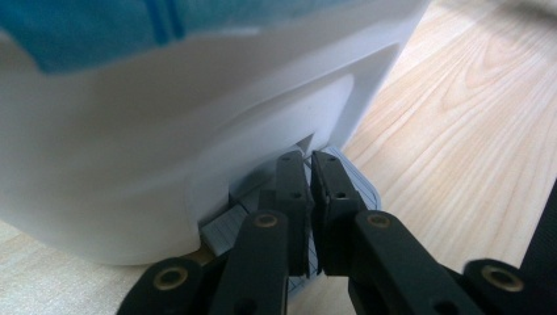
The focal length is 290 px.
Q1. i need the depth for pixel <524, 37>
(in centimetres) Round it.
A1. 27

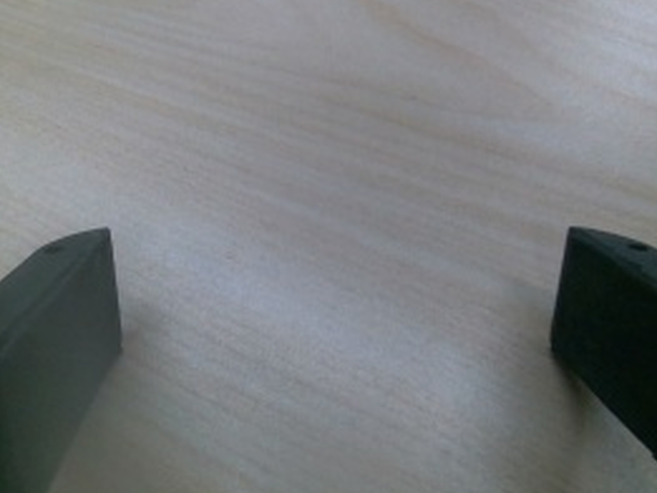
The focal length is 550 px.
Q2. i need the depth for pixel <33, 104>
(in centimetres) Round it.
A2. 14

